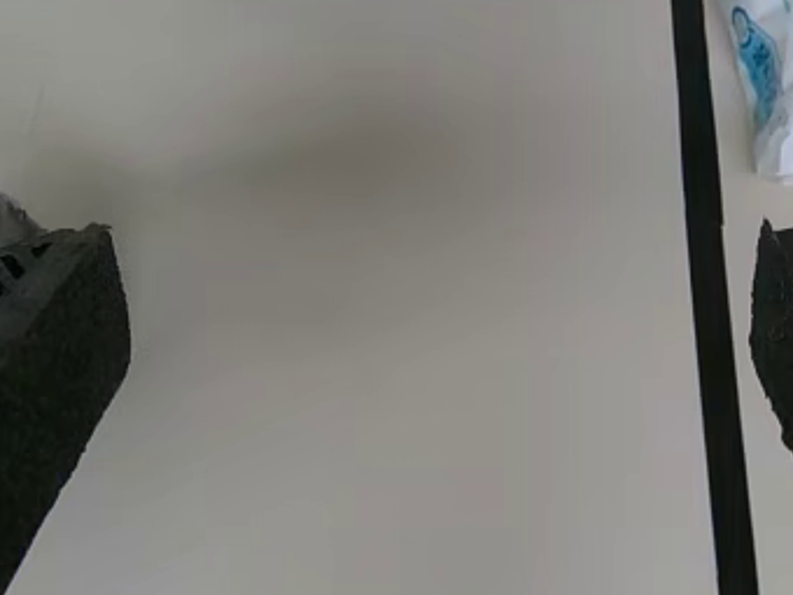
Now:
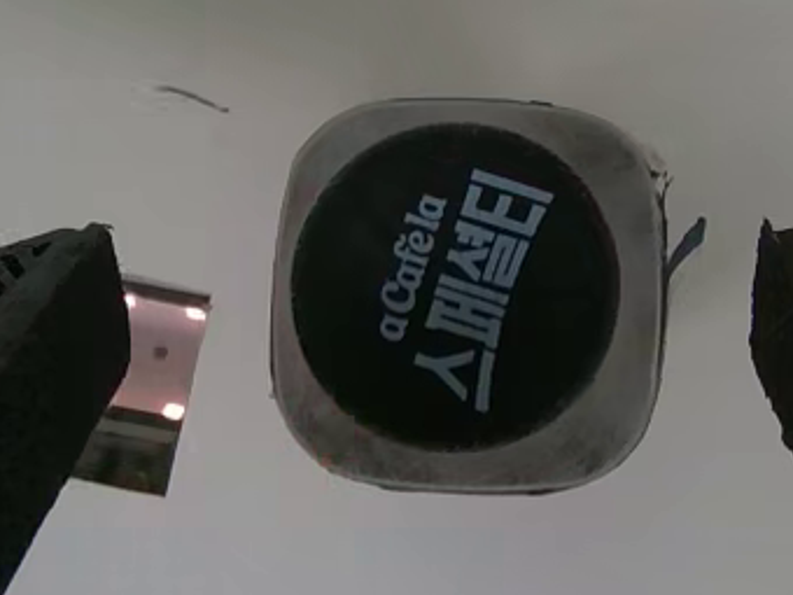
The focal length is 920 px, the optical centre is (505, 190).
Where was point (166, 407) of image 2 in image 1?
out of view
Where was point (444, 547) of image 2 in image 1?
hidden
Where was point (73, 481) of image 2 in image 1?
out of view
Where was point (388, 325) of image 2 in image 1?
out of view
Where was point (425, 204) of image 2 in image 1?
out of view
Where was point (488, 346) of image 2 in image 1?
out of view
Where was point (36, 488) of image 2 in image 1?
on the gripper
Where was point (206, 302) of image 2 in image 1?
out of view
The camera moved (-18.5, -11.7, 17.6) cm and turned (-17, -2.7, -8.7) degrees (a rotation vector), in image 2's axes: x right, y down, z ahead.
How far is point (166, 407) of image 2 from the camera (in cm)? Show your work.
Same point in image 1: out of view, so can't triangulate
Estimated depth ≈ 26.4 cm
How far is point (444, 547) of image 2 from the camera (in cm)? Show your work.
Same point in image 1: hidden, so can't triangulate
Estimated depth ≈ 25.9 cm
